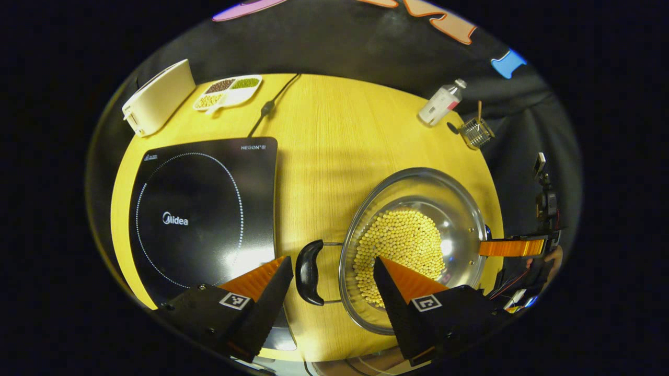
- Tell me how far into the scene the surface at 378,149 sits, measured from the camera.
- 28.6 cm
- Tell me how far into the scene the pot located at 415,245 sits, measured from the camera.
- 22.4 cm
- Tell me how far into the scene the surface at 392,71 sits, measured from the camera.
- 32.3 cm
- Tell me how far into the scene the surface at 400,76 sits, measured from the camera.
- 33.9 cm
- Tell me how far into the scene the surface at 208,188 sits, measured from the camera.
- 15.3 cm
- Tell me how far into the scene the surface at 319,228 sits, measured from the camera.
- 21.8 cm
